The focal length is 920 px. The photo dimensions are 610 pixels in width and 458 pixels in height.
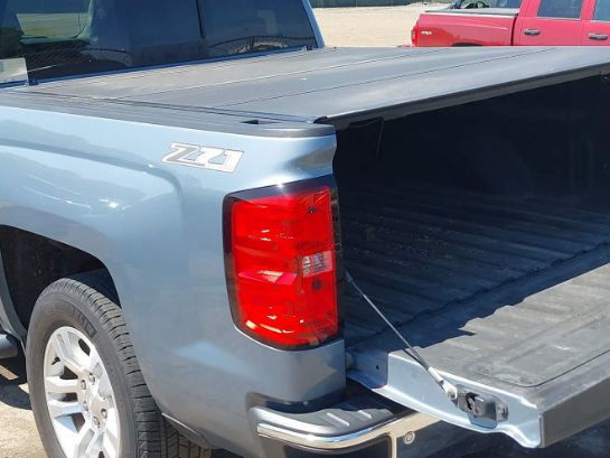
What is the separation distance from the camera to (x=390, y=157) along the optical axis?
16.1 ft

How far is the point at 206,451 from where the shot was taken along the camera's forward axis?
10.3ft

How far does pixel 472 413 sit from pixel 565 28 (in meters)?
9.68

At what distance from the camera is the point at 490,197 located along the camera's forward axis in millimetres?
4506

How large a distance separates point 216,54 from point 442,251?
1664 millimetres

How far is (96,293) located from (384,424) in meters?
1.12

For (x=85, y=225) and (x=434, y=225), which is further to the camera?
(x=434, y=225)

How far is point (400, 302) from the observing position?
316 cm

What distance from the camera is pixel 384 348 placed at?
2615mm

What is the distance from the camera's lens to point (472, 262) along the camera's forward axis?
11.7 feet

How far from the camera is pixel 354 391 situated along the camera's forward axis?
2632mm

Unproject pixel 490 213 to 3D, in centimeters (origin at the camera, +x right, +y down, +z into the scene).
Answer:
(85, -7, 423)

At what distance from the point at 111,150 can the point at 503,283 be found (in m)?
1.45

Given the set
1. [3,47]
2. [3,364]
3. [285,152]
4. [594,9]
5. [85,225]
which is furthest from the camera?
[594,9]

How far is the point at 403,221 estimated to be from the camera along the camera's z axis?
13.8 ft

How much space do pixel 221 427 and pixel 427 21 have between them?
10.8m

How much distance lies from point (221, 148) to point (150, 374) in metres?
0.78

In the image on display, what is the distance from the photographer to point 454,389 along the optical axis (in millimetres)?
2356

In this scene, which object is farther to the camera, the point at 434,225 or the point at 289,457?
the point at 434,225

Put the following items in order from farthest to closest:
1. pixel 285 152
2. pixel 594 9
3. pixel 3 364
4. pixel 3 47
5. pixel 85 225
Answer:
pixel 594 9, pixel 3 364, pixel 3 47, pixel 85 225, pixel 285 152

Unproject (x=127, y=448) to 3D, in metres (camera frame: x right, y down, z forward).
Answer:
(-0.59, 0.72, 3.04)

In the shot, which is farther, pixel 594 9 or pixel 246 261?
pixel 594 9

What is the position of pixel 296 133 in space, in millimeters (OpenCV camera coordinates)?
(-24, -247, 2394)
